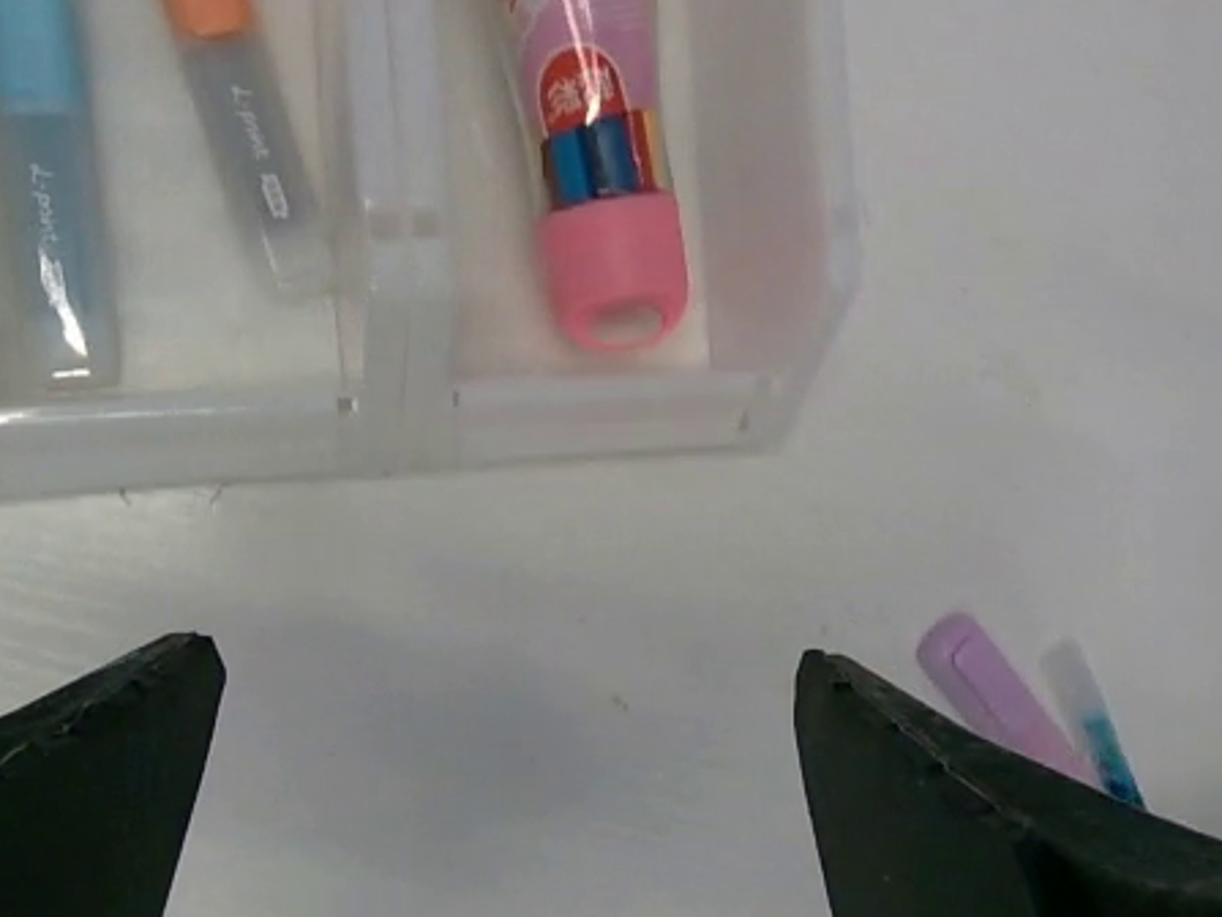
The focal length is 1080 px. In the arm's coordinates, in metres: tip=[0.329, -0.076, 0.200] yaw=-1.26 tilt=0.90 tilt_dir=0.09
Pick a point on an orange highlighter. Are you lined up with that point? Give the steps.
Orange highlighter: at (230, 88)
Where the gripper would land, going straight down: (360, 594)
Offset right in the image ≈ -0.040 m
Offset up in the image ≈ 0.145 m
Image right, in the arm's axes = (cos(yaw), sin(yaw)) = (cos(-1.26), sin(-1.26)) = (0.306, -0.952)
Image up, in the arm's axes = (-sin(yaw), cos(yaw)) = (0.952, 0.306)
Move = offset right × image right + offset up × image up = -0.040 × (0.306, -0.952) + 0.145 × (0.952, 0.306) = (0.126, 0.082) m
New position = tip + move = (0.329, -0.076) + (0.126, 0.082) = (0.455, 0.006) m
Length of the move = √(0.126² + 0.082²) = 0.150 m
Lined up (within 0.02 m)? 0.150 ≥ 0.02, so no
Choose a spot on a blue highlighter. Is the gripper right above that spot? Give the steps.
Blue highlighter: at (39, 156)
Where the gripper would land, going straight down: (360, 594)
Offset right in the image ≈ -0.089 m
Offset up in the image ≈ 0.119 m
Image right, in the arm's axes = (cos(yaw), sin(yaw)) = (cos(-1.26), sin(-1.26)) = (0.306, -0.952)
Image up, in the arm's axes = (-sin(yaw), cos(yaw)) = (0.952, 0.306)
Move = offset right × image right + offset up × image up = -0.089 × (0.306, -0.952) + 0.119 × (0.952, 0.306) = (0.086, 0.121) m
New position = tip + move = (0.329, -0.076) + (0.086, 0.121) = (0.415, 0.045) m
Length of the move = √(0.086² + 0.121²) = 0.148 m
Lined up (within 0.02 m)? 0.148 ≥ 0.02, so no
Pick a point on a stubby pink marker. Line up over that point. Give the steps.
Stubby pink marker: at (593, 129)
Where the gripper would land, going straight down: (360, 594)
Offset right in the image ≈ 0.058 m
Offset up in the image ≈ 0.133 m
Image right, in the arm's axes = (cos(yaw), sin(yaw)) = (cos(-1.26), sin(-1.26)) = (0.306, -0.952)
Image up, in the arm's axes = (-sin(yaw), cos(yaw)) = (0.952, 0.306)
Move = offset right × image right + offset up × image up = 0.058 × (0.306, -0.952) + 0.133 × (0.952, 0.306) = (0.144, -0.015) m
New position = tip + move = (0.329, -0.076) + (0.144, -0.015) = (0.473, -0.091) m
Length of the move = √(0.144² + (-0.015)²) = 0.145 m
Lined up before moving (within 0.02 m)? 0.145 ≥ 0.02, so no
